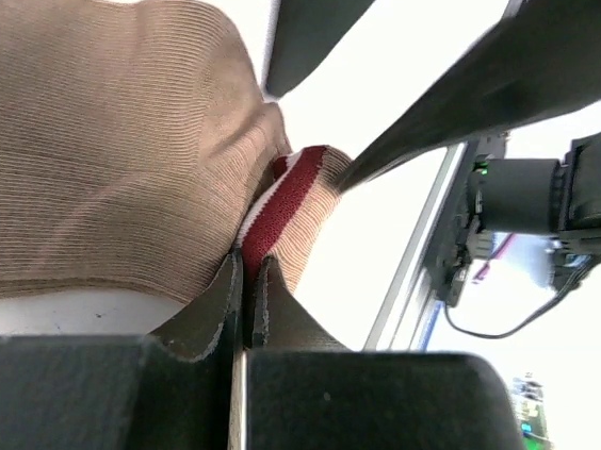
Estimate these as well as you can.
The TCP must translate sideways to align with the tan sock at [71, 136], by two inches left.
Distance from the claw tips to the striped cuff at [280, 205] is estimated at one inch.
